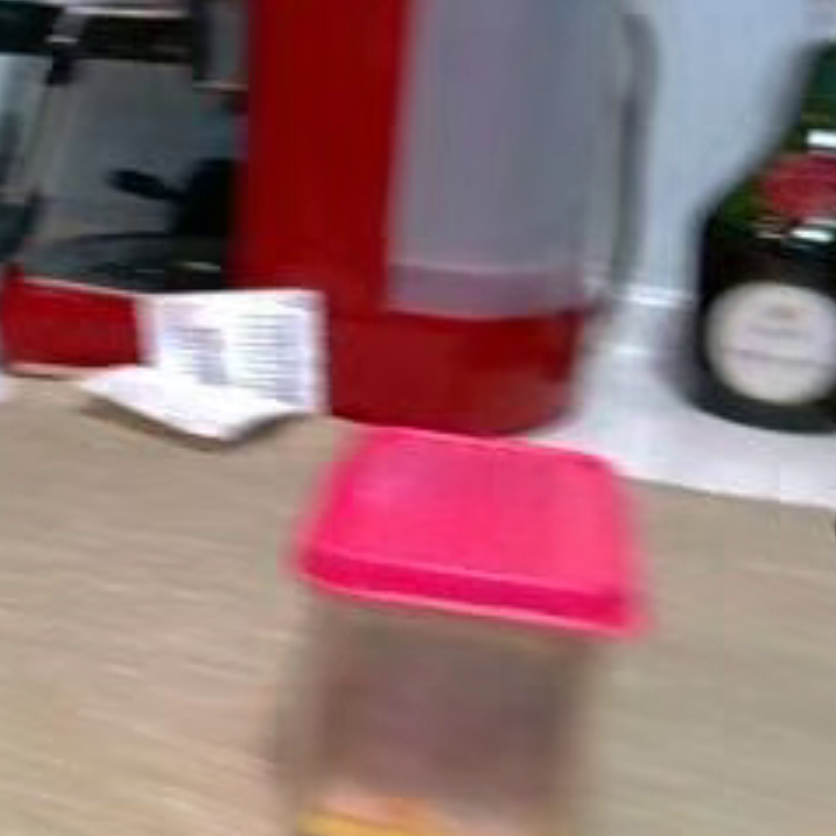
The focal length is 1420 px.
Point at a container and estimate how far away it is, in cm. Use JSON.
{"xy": [466, 561], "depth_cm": 25.3}
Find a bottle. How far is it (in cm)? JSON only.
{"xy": [802, 250], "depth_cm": 61.9}
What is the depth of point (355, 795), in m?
0.274
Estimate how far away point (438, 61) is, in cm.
54.6
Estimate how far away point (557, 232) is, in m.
0.582
